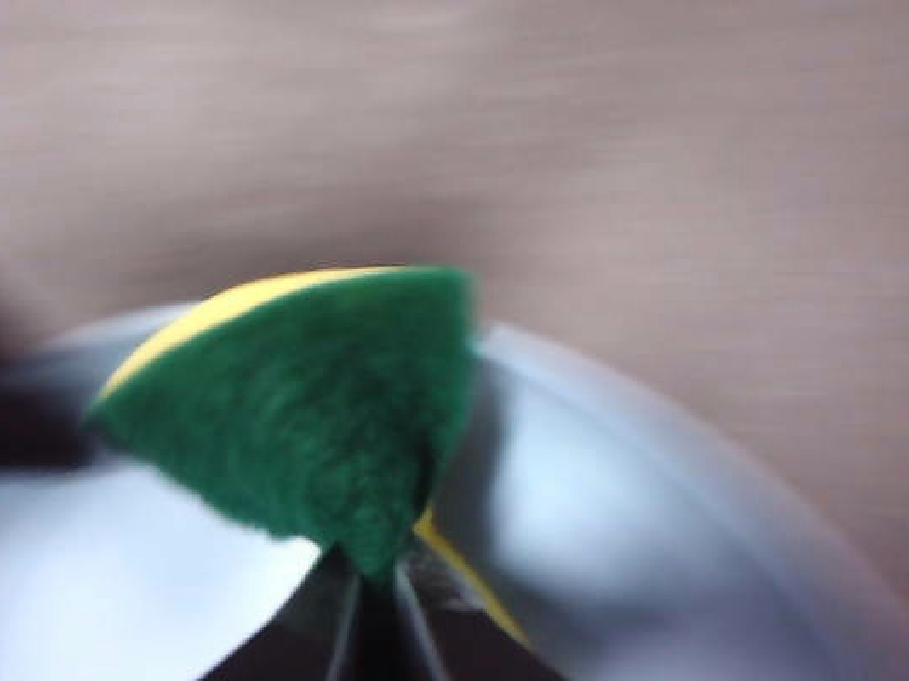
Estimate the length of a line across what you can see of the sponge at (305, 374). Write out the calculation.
Actual size ≈ 5.8 cm
Endpoints: (183, 316), (453, 446)
Size in the image = sqrt((453 - 183)^2 + (446 - 316)^2) = 300 px
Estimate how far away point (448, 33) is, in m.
0.373
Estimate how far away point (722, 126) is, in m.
0.326
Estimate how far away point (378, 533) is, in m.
0.128
